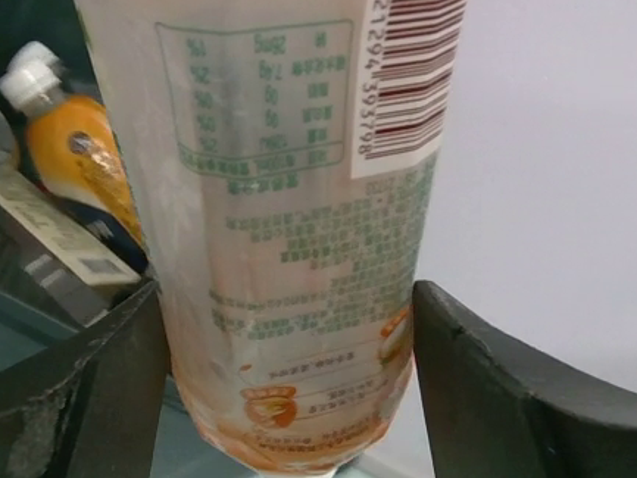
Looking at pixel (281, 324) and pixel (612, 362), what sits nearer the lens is pixel (281, 324).
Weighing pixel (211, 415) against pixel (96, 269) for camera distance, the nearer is pixel (211, 415).
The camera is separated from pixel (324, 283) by 4 inches.
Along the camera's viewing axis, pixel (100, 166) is 13 inches out.
